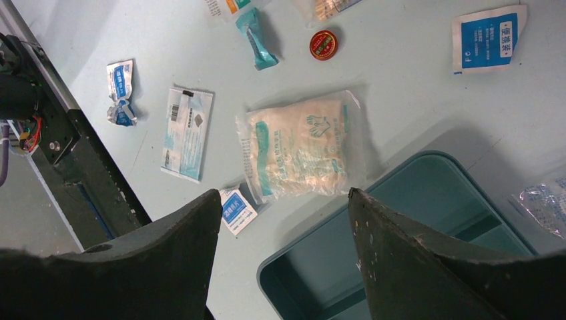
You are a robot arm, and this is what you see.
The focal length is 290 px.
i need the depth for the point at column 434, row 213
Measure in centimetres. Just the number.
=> 24.7
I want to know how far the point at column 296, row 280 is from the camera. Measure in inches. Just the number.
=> 11.9
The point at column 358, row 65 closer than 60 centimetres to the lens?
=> yes
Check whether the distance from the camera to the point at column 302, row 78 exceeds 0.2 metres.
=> yes
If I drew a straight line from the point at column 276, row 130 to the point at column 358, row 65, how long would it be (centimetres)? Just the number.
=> 9.6
